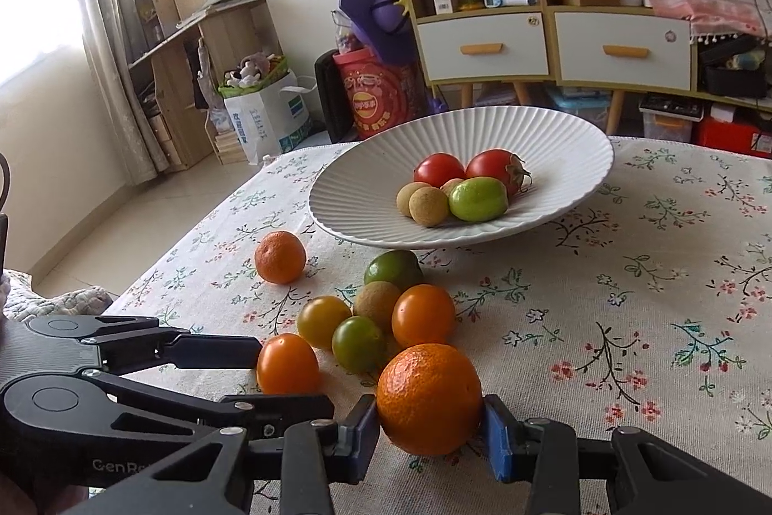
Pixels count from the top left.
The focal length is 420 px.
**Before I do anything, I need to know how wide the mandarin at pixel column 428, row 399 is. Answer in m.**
Approximately 0.034m

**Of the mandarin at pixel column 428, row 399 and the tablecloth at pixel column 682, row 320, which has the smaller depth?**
The mandarin

